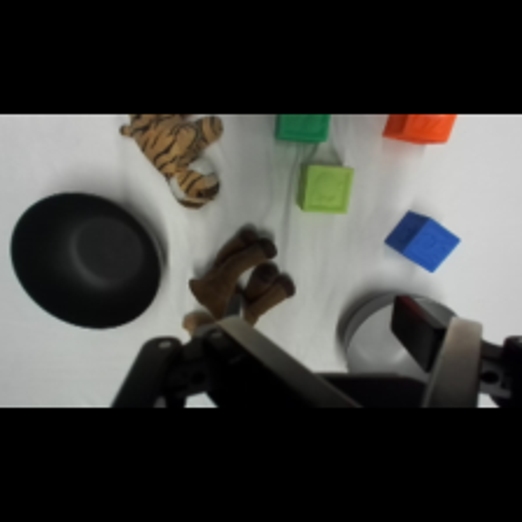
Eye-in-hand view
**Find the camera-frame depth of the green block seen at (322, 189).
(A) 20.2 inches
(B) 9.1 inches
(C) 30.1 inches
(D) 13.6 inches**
D

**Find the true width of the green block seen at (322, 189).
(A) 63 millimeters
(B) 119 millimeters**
A

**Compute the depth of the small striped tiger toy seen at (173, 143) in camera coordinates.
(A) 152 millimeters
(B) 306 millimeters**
B

